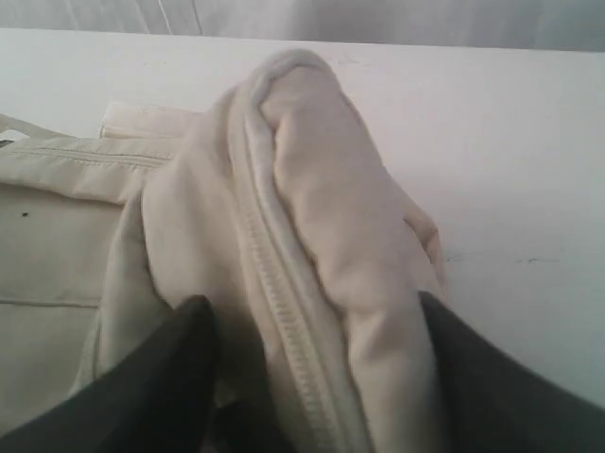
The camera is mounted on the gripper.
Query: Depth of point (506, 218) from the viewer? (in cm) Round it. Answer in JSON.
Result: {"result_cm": 33}
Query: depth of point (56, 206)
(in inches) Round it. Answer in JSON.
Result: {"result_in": 10}
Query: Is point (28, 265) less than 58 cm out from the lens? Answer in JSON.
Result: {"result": true}
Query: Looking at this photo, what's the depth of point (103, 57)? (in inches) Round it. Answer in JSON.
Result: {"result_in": 22}
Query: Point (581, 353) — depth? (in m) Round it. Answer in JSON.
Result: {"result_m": 0.09}
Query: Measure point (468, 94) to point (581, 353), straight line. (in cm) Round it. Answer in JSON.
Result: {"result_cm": 38}
